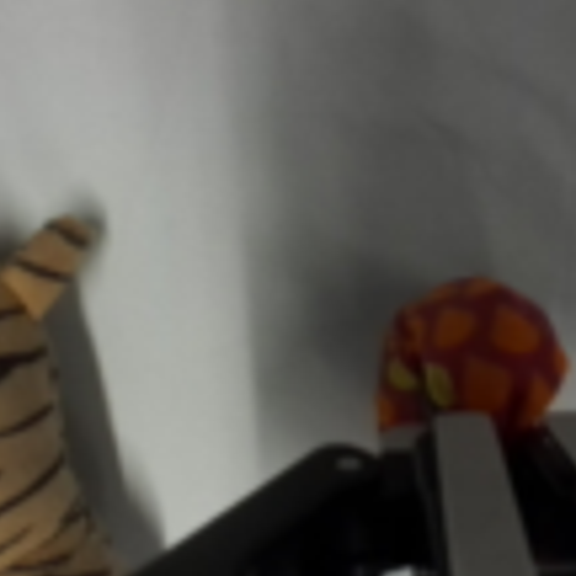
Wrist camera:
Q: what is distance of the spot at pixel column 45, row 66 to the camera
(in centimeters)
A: About 16.1 cm
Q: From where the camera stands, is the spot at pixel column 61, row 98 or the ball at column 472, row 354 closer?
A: The ball at column 472, row 354
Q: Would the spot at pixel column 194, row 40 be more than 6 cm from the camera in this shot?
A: Yes
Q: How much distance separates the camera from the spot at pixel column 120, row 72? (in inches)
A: About 6.3 in
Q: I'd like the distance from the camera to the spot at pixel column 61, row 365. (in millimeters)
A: About 179 mm
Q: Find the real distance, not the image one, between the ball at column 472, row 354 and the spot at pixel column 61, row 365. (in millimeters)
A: About 111 mm
